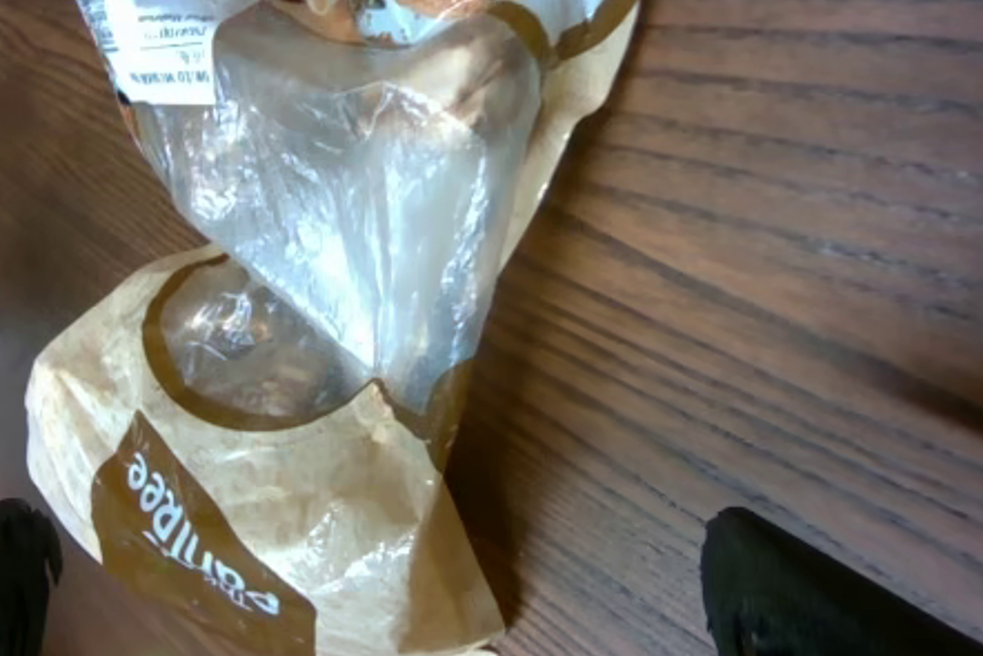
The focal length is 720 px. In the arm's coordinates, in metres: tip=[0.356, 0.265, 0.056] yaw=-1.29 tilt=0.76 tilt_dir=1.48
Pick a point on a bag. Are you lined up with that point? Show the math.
Bag: at (361, 61)
Going straight down, the gripper lands at: (606, 412)
Error right in the image ≈ -0.034 m
Error up in the image ≈ 0.066 m
Image right, in the arm's axes = (cos(yaw), sin(yaw)) = (cos(-1.29), sin(-1.29)) = (0.277, -0.961)
Image up, in the arm's axes = (-sin(yaw), cos(yaw)) = (0.961, 0.277)
Move = error right × image right + error up × image up = -0.034 × (0.277, -0.961) + 0.066 × (0.961, 0.277) = (0.054, 0.051) m
New position = tip + move = (0.356, 0.265) + (0.054, 0.051) = (0.410, 0.316) m
Length of the move = √(0.054² + 0.051²) = 0.074 m
Lined up (within 0.02 m)? 0.074 ≥ 0.02, so no
